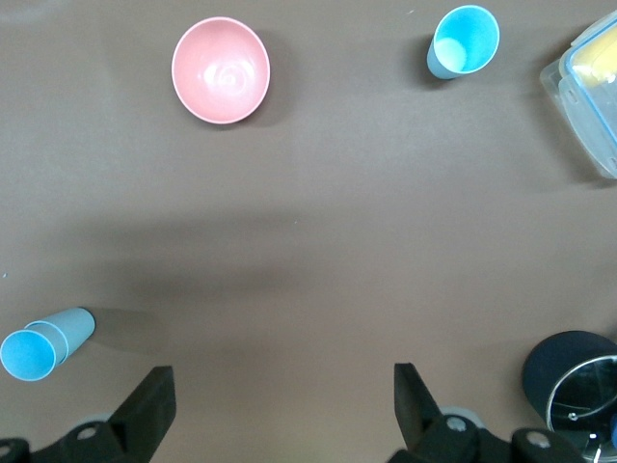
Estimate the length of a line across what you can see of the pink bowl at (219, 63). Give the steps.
Actual size ≈ 13.3 cm
Edge pixels: (172, 70), (269, 70)
Size in pixels = 269 − 172 = 97 px
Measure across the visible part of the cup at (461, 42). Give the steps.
Actual size ≈ 8.1 cm
Edge pixels: (435, 33), (493, 54)
Size in pixels = √((493 − 435)² + (54 − 33)²) = 62 px
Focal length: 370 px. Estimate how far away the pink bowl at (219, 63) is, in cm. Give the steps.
Distance = focal length × actual size / size in pixels = 370 × 13.3 / 97 = 50.7 cm
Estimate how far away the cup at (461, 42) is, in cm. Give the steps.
Distance = focal length × actual size / size in pixels = 370 × 8.1 / 62 = 48.3 cm
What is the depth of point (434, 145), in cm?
54.2
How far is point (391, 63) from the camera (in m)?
0.526
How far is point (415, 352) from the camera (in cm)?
60.4
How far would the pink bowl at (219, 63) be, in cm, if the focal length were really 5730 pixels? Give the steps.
Distance = focal length × actual size / size in pixels = 5730 × 13.3 / 97 = 785.7 cm
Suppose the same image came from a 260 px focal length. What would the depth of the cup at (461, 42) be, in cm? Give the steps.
Distance = focal length × actual size / size in pixels = 260 × 8.1 / 62 = 34.0 cm
